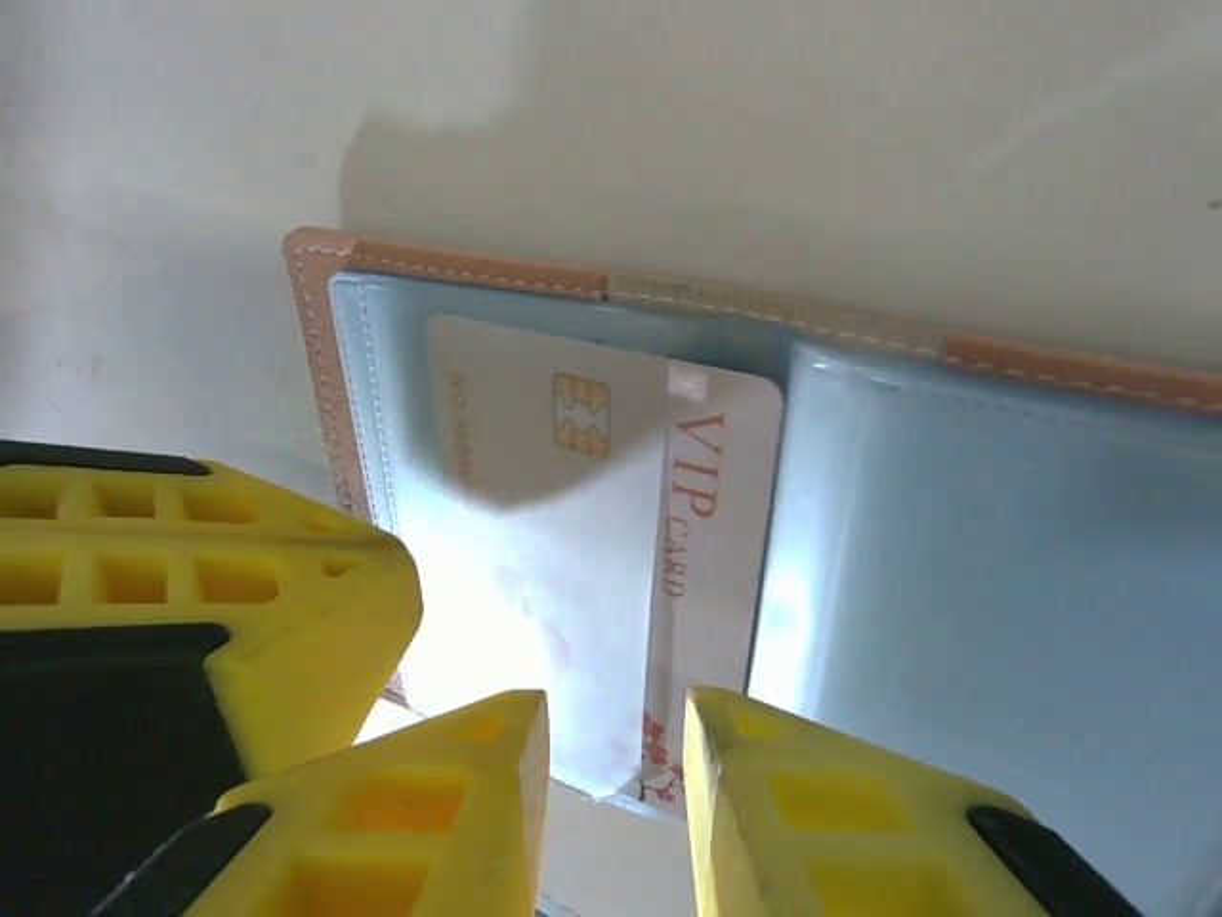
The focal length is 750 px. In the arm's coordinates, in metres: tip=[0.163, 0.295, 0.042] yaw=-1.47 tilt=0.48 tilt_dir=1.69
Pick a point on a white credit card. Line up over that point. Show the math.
White credit card: at (722, 415)
Going straight down, the gripper lands at: (687, 624)
Gap right in the image ≈ 0.003 m
Gap up in the image ≈ 0.035 m
Image right, in the arm's axes = (cos(yaw), sin(yaw)) = (cos(-1.47), sin(-1.47)) = (0.101, -0.995)
Image up, in the arm's axes = (-sin(yaw), cos(yaw)) = (0.995, 0.101)
Move = gap right × image right + gap up × image up = 0.003 × (0.101, -0.995) + 0.035 × (0.995, 0.101) = (0.035, 0.001) m
Goal = tip + move = (0.163, 0.295) + (0.035, 0.001) = (0.198, 0.296) m
Length of the move = √(0.035² + 0.001²) = 0.035 m
Lined up before the move (within 0.02 m)? 0.035 ≥ 0.02, so no
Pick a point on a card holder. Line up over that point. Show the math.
Card holder: at (990, 583)
Going straight down, the gripper lands at: (687, 624)
Gap right in the image ≈ 0.036 m
Gap up in the image ≈ 0.022 m
Image right, in the arm's axes = (cos(yaw), sin(yaw)) = (cos(-1.47), sin(-1.47)) = (0.101, -0.995)
Image up, in the arm's axes = (-sin(yaw), cos(yaw)) = (0.995, 0.101)
Move = gap right × image right + gap up × image up = 0.036 × (0.101, -0.995) + 0.022 × (0.995, 0.101) = (0.026, -0.034) m
Goal = tip + move = (0.163, 0.295) + (0.026, -0.034) = (0.189, 0.261) m
Length of the move = √(0.026² + (-0.034)²) = 0.043 m
Lined up before the move (within 0.02 m)? 0.043 ≥ 0.02, so no
